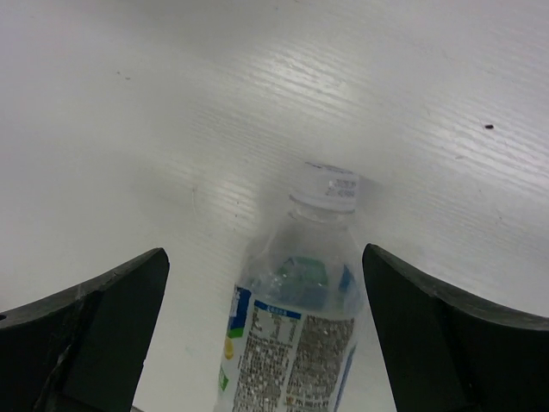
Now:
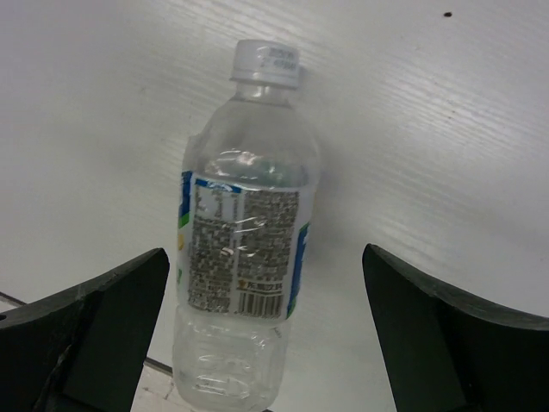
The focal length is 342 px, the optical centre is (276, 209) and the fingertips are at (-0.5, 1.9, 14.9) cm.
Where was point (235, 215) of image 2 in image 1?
[291, 338]
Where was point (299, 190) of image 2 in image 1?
[355, 316]
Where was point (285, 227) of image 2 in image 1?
[339, 351]
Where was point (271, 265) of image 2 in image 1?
[321, 384]
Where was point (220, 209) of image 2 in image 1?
[276, 332]
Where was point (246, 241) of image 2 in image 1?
[300, 362]
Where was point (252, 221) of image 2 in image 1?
[307, 345]
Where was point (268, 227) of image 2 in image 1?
[323, 350]
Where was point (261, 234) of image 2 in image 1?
[315, 357]
